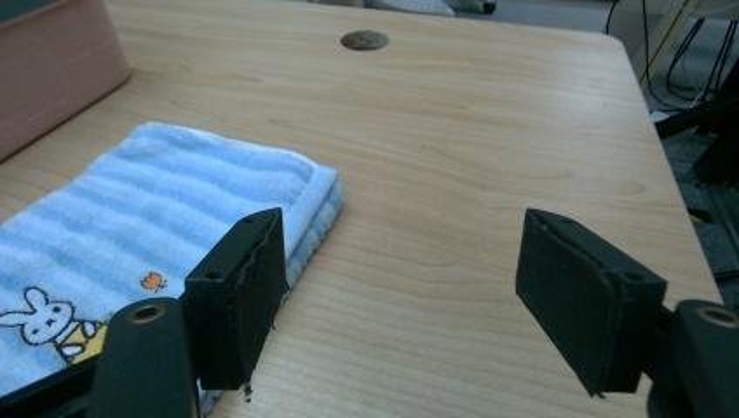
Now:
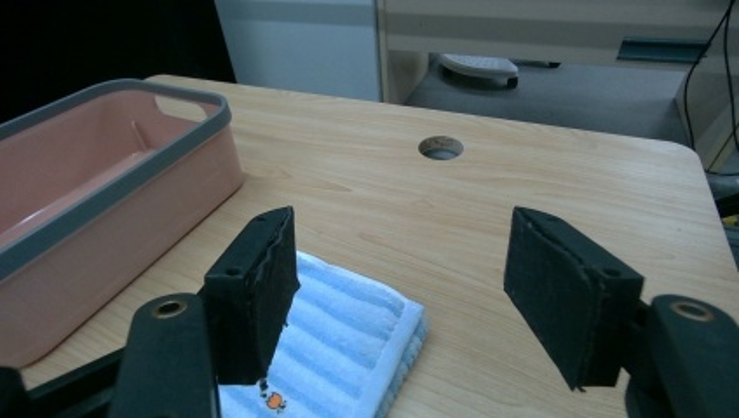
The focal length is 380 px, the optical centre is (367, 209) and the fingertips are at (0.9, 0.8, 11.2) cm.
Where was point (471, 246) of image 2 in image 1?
[396, 125]
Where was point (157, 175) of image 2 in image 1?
out of view
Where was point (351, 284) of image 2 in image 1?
[252, 156]
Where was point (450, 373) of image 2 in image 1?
[369, 242]
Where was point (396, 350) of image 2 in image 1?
[303, 214]
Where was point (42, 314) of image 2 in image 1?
out of view
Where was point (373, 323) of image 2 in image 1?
[277, 188]
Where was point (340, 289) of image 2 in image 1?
[240, 164]
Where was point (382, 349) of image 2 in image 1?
[286, 213]
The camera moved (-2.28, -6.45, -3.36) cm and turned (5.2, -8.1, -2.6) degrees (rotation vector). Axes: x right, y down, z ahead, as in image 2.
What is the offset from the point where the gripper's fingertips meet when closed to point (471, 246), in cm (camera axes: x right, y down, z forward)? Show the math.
Match in image 1: (396, 125)
Lens distortion: small
Without the rotation = (396, 125) rotated by (-5.2, 8.1, 2.6) degrees = (453, 162)
Parallax in y = 162 - 246 = -84 px
Pixels from centre = 162 - 209 = -47 px
Depth = (focal length * move down - pixels from centre * move ahead) / parallax = (380 * (-6.45) - (-47) * (-3.36)) / (-84) = (-2451 - 157.92) / (-84) = -2608.92 / (-84) = 31.1 cm
Right of the camera = (x - centre x) * depth / focal length = (471 - 367) * 31.1 / 380 = 8.5 cm
Down from the camera = (y - centre y) * depth / focal length = (246 - 209) * 31.1 / 380 = 3.0 cm
Offset = (right, down, depth) - fingertips = (8.5, 3.0, 31.1) - (0.9, 0.8, 11.2) = (7.6, 2.2, 19.9) cm
If I closed now, would that point be between the fingertips? no
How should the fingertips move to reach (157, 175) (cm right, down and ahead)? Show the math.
Match in image 1: out of view, so can't triangulate
Depth ~ 29.3 cm
Right of the camera ~ -16.4 cm
Down from the camera ~ -2.7 cm
Offset = (right, down, depth) - fingertips = (-16.4, -2.7, 29.3) - (0.9, 0.8, 11.2) = (-17.3, -3.5, 18.1) cm
If I closed now, would that point be between the fingertips? no
